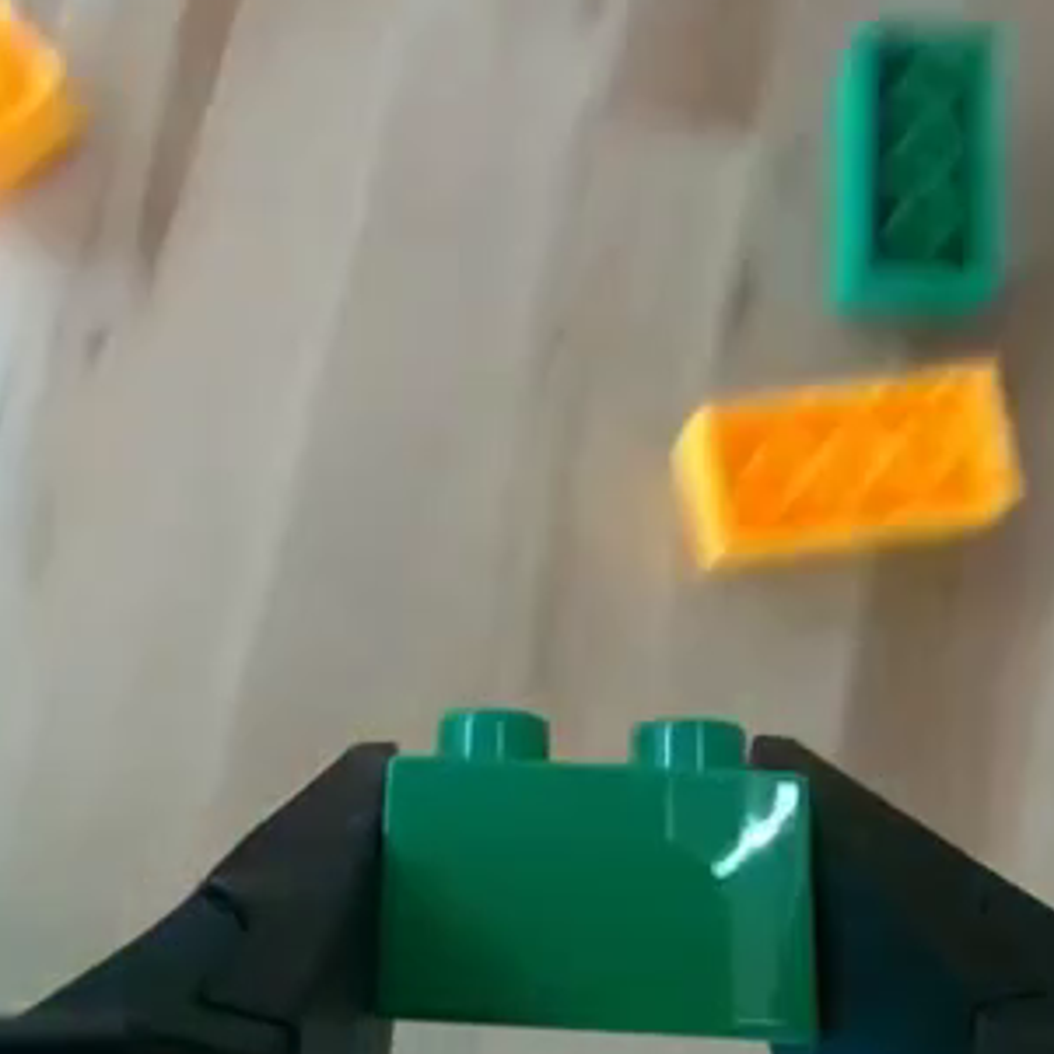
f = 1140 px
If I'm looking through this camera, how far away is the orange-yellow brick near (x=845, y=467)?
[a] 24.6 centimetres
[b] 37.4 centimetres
a
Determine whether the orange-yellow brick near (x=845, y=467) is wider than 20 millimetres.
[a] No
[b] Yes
b
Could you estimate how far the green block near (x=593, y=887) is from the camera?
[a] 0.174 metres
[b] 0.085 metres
b
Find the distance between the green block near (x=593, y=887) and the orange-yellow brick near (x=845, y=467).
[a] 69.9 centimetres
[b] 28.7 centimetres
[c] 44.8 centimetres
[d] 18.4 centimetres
d
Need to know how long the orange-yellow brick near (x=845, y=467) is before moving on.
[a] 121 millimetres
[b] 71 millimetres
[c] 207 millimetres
b
